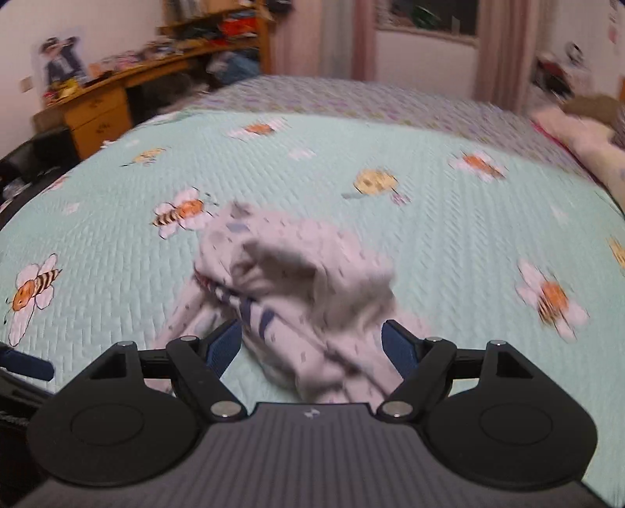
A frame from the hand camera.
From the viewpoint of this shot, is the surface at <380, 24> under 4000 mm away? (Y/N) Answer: Y.
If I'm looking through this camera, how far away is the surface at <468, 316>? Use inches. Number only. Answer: 11.6
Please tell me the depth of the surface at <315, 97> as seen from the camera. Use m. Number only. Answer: 1.044
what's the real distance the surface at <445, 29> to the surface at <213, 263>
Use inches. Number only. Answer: 103.9
